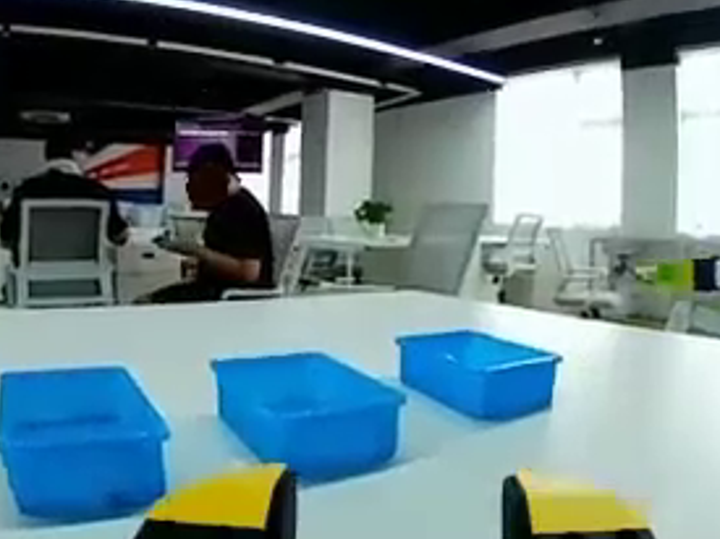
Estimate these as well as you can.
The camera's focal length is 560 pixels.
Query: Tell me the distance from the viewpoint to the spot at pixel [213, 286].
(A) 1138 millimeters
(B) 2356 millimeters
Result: B
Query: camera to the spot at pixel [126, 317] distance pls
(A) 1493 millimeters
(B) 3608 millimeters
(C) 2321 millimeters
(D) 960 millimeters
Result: D
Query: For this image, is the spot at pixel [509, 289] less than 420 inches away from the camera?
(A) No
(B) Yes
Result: B
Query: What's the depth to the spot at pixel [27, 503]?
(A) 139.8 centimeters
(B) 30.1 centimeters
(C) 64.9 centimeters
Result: B
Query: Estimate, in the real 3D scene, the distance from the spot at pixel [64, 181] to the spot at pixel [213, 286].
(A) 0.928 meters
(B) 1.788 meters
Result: A
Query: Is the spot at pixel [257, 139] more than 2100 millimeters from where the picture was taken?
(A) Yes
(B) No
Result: A
